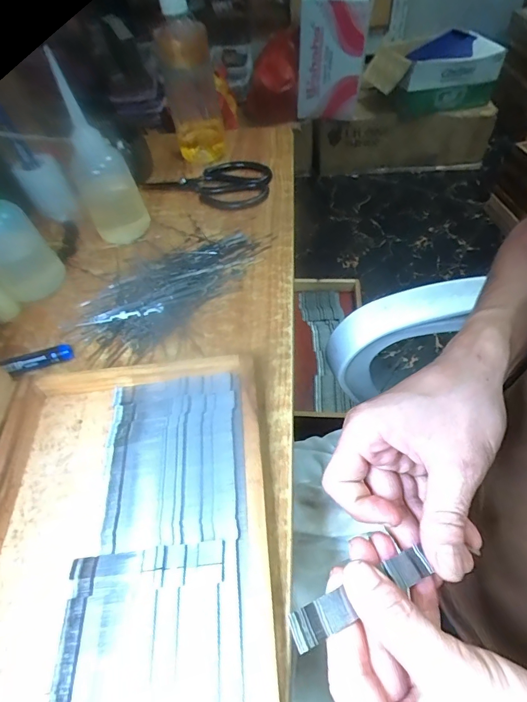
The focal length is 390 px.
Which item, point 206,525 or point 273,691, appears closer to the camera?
point 273,691

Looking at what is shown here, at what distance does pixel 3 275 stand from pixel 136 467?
25.8 cm

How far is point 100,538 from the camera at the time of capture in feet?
0.89

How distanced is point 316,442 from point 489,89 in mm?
1896

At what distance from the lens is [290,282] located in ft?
1.37

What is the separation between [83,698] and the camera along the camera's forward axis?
0.22 meters

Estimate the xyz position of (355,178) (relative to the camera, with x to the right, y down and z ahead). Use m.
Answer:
(0.446, -0.836, 1.900)

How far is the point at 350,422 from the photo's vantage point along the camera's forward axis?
0.24 metres

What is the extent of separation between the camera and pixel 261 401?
33.4 centimetres

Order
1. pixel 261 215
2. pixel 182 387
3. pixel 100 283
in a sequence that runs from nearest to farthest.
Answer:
pixel 182 387 → pixel 100 283 → pixel 261 215

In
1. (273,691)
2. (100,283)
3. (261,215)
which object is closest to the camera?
(273,691)

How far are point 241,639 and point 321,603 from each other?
68mm

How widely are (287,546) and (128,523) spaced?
0.366ft

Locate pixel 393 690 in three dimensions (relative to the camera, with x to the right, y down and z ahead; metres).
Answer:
(0.060, 0.157, 0.182)

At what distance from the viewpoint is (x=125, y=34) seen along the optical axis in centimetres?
126.8

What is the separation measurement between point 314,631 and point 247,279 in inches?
12.60

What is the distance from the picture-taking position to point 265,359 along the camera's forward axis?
0.36 m

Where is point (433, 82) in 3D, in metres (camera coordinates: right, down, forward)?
(0.648, -1.024, 1.495)

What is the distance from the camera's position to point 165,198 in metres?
0.53

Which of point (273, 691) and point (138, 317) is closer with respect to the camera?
point (273, 691)

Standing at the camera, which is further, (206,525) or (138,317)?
(138,317)

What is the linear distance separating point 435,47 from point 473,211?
0.69m

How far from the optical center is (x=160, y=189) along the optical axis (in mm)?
547
